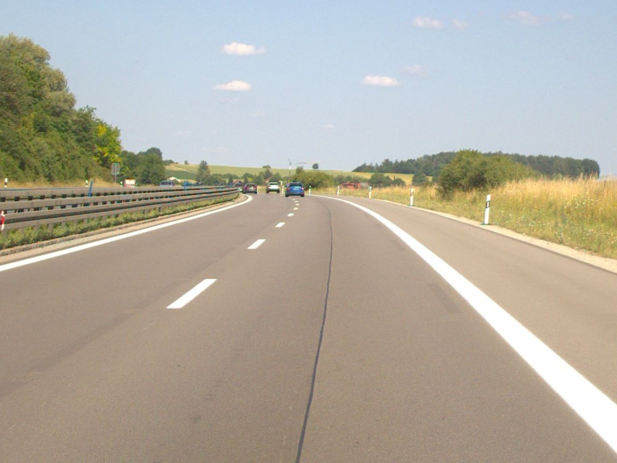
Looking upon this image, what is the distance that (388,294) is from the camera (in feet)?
76.4

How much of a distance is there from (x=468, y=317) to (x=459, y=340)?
252 centimetres

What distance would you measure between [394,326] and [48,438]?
8244mm

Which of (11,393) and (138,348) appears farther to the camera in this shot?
(138,348)

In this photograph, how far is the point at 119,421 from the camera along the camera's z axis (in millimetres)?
11226

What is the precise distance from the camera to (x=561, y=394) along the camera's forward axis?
12.7 meters

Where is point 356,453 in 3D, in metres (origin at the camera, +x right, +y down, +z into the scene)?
(0.27, 1.22, 10.04)

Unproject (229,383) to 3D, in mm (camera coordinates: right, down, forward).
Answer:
(-586, 1118, 13326)

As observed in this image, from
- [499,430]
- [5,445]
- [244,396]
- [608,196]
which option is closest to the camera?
[5,445]

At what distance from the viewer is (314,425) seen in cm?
1106

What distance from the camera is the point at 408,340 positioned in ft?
55.3

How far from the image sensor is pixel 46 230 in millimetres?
39325

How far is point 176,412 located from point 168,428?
2.35 feet

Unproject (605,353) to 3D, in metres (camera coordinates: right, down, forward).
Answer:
(2.60, 1.06, 15.72)

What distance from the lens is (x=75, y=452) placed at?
32.9 ft

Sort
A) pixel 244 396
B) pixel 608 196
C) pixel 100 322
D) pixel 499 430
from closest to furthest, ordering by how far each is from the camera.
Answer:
1. pixel 499 430
2. pixel 244 396
3. pixel 100 322
4. pixel 608 196

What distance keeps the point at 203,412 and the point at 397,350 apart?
443 cm

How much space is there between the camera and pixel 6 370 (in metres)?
14.2

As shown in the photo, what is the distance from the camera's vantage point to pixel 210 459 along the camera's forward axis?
9.74 meters

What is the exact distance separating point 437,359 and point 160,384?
293cm

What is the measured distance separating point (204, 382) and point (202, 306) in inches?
293

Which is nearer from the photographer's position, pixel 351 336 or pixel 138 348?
pixel 138 348
